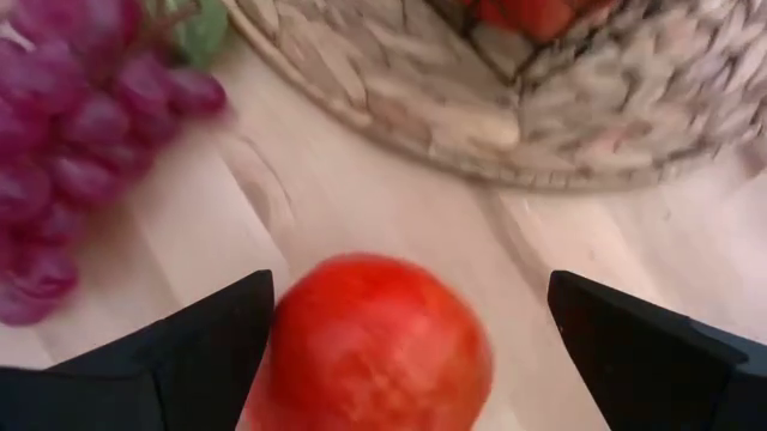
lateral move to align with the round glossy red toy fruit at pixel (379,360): Left by 1 cm
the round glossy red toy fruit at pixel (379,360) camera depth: 10 cm
